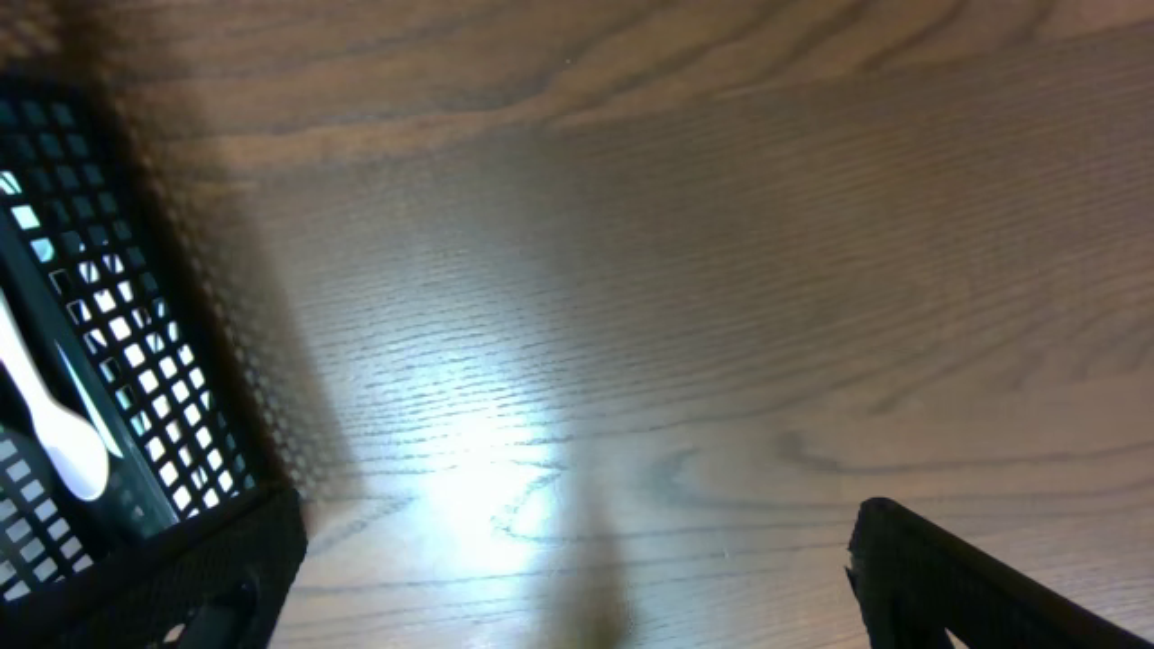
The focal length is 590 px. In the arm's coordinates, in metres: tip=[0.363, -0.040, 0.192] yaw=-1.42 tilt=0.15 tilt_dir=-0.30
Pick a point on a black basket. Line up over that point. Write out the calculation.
Black basket: at (110, 312)
Where the gripper would land: (546, 273)
Offset right in the image ≈ -0.175 m
Offset up in the image ≈ -0.003 m
Image right, in the arm's axes = (cos(yaw), sin(yaw)) = (cos(-1.42), sin(-1.42)) = (0.150, -0.989)
Image up, in the arm's axes = (-sin(yaw), cos(yaw)) = (0.989, 0.150)
Move = offset right × image right + offset up × image up = -0.175 × (0.150, -0.989) + (-0.003) × (0.989, 0.150) = (-0.029, 0.173) m
Target = tip + move = (0.363, -0.040) + (-0.029, 0.173) = (0.334, 0.133) m
Distance to move = √((-0.029)² + 0.173²) = 0.175 m
Already lined up (within 0.02 m)? 0.175 ≥ 0.02, so no
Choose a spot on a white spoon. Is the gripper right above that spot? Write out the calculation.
White spoon: at (65, 433)
Where the gripper would land: (546, 273)
Offset right in the image ≈ -0.245 m
Offset up in the image ≈ -0.079 m
Image right, in the arm's axes = (cos(yaw), sin(yaw)) = (cos(-1.42), sin(-1.42)) = (0.150, -0.989)
Image up, in the arm's axes = (-sin(yaw), cos(yaw)) = (0.989, 0.150)
Move = offset right × image right + offset up × image up = -0.245 × (0.150, -0.989) + (-0.079) × (0.989, 0.150) = (-0.115, 0.230) m
Target = tip + move = (0.363, -0.040) + (-0.115, 0.230) = (0.248, 0.190) m
Distance to move = √((-0.115)² + 0.230²) = 0.257 m
Lined up (within 0.02 m)? 0.257 ≥ 0.02, so no
